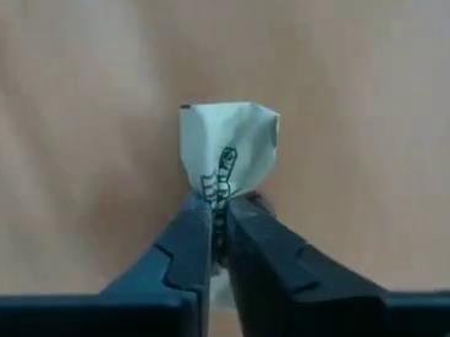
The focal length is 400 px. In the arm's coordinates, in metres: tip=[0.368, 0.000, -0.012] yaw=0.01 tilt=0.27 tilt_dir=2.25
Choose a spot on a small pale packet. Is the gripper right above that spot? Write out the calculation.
Small pale packet: pixel (229, 153)
Going straight down, the gripper lands at: (219, 209)
Offset right in the picture ≈ 0.003 m
Offset up in the picture ≈ 0.016 m
Picture right, in the arm's axes = (cos(yaw), sin(yaw)) = (cos(0.01), sin(0.01)) = (1.000, 0.010)
Picture up, in the arm's axes = (-sin(yaw), cos(yaw)) = (-0.010, 1.000)
Move = offset right · picture right + offset up · picture up = 0.003 · (1.000, 0.010) + 0.016 · (-0.010, 1.000) = (0.003, 0.016) m
Target = tip + move = (0.368, 0.000) + (0.003, 0.016) = (0.371, 0.016) m
Distance to move = √(0.003² + 0.016²) = 0.016 m
Lined up (within 0.02 m)? 0.016 < 0.02, so yes
